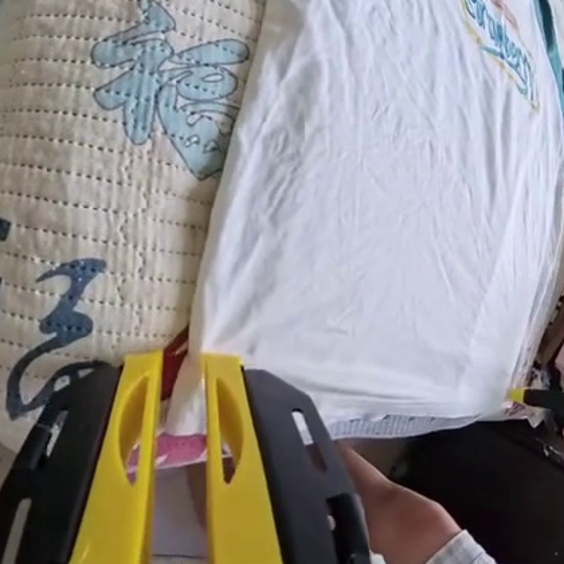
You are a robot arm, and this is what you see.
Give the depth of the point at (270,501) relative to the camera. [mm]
70
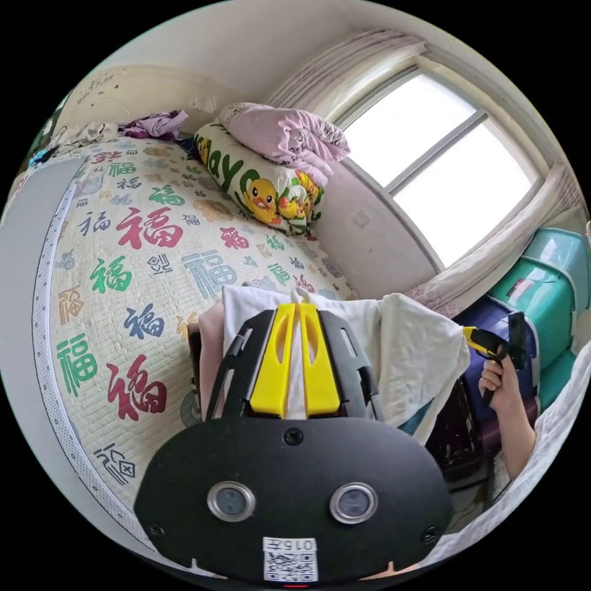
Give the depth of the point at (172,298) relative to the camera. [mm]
346
